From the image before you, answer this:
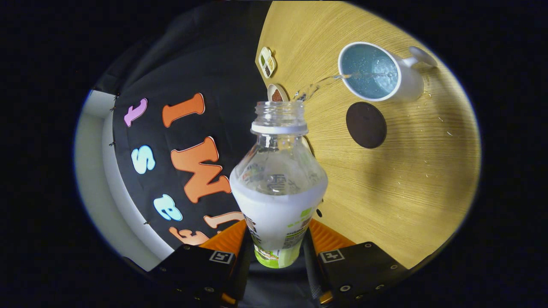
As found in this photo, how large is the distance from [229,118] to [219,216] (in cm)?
63.2

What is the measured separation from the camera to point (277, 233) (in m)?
0.08

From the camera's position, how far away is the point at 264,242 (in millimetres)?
96

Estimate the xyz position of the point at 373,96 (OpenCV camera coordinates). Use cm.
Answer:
(14.4, -10.9, 15.1)

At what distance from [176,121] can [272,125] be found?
0.81 meters

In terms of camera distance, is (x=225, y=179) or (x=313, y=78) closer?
(x=313, y=78)

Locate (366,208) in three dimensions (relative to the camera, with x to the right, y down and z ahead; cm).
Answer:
(26.6, 16.9, 33.4)

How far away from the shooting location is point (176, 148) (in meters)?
0.62

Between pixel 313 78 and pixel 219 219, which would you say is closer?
pixel 313 78

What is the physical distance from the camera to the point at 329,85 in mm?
294

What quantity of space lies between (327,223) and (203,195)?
27.07 inches

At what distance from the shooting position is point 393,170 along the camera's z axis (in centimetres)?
22.1

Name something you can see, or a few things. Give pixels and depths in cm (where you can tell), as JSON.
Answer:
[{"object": "bottle", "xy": [278, 188], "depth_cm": 7.0}, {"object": "dark round coaster", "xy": [366, 125], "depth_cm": 25.5}, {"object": "white cup", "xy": [376, 72], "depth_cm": 15.6}, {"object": "thin stream", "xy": [326, 81], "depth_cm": 29.3}, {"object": "wooden table", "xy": [407, 180]}]

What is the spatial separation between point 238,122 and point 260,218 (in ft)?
2.24

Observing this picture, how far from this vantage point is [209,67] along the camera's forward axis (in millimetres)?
606

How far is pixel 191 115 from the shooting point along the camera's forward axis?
2.053 feet

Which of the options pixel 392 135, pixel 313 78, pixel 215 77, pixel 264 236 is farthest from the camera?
pixel 215 77

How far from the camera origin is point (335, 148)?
0.39 m
